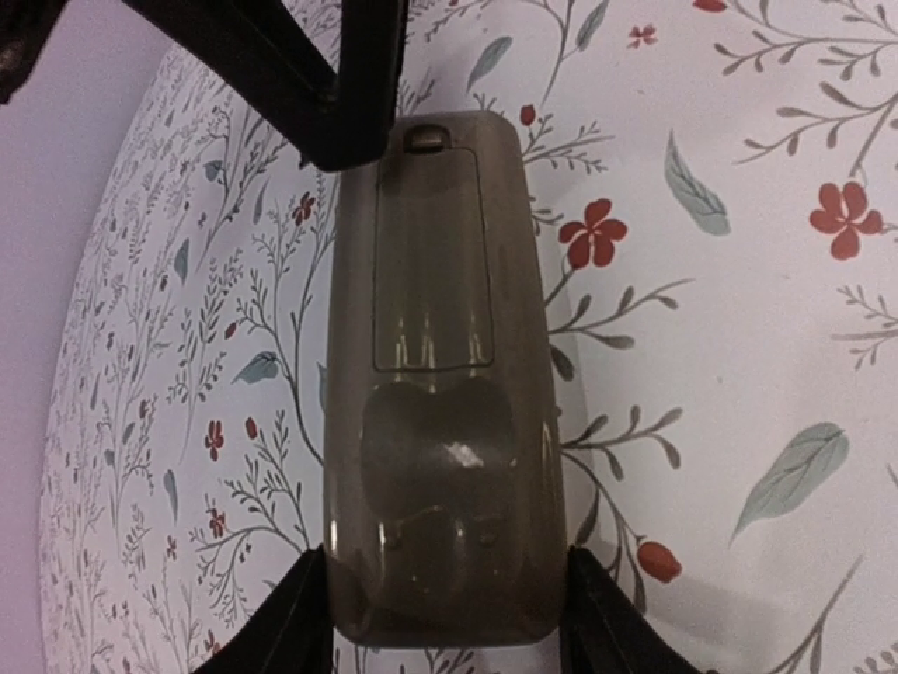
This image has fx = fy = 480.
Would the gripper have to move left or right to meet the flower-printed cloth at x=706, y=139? right
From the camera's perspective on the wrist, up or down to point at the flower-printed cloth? up
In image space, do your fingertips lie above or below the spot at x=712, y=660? above
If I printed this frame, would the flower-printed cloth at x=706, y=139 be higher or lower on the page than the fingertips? higher
